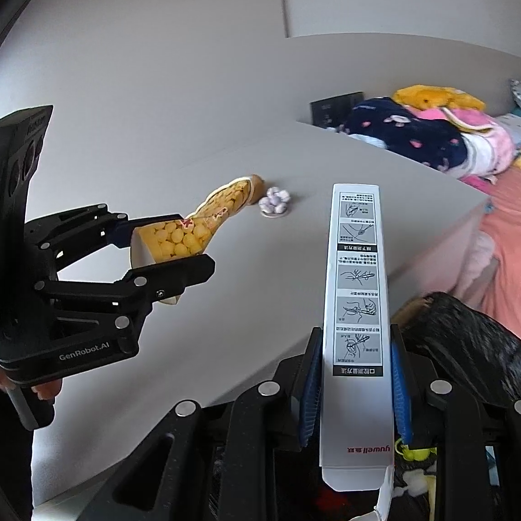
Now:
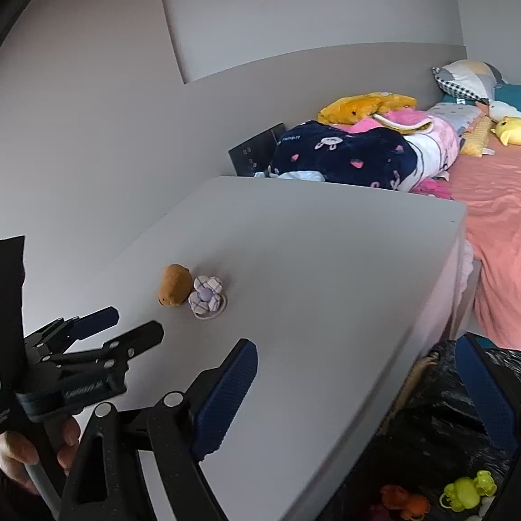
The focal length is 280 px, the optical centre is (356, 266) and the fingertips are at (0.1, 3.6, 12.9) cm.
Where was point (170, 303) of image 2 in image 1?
[247, 201]
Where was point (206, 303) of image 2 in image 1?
[274, 206]
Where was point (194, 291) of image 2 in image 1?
[265, 197]
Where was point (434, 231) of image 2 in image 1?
[456, 206]
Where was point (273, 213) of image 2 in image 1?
[339, 160]
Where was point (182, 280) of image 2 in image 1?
[258, 187]
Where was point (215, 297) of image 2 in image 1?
[282, 204]
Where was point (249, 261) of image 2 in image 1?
[313, 188]
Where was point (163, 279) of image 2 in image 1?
[246, 182]
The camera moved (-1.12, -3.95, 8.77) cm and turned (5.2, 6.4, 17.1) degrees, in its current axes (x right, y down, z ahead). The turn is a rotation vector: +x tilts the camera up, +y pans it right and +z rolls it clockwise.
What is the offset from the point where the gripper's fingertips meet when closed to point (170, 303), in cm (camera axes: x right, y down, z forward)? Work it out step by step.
Same point in image 1: (247, 201)
Lens distortion: too large to triangulate
Estimated depth ≈ 23.5 cm
Right of the camera ≈ -18.8 cm
Down from the camera ≈ 3.7 cm
From the fingertips = (right, down, depth) - fingertips = (-18.8, 3.7, 23.5) - (0.1, 3.6, 12.9) = (-18.9, 0.1, 10.6) cm
Between the fingers? no
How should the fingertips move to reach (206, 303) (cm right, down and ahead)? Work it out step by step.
Same point in image 1: (274, 206)
Lens distortion: too large to triangulate
Estimated depth ≈ 23.2 cm
Right of the camera ≈ -14.0 cm
Down from the camera ≈ 3.4 cm
From the fingertips = (right, down, depth) - fingertips = (-14.0, 3.4, 23.2) - (0.1, 3.6, 12.9) = (-14.1, -0.2, 10.3) cm
Between the fingers? no
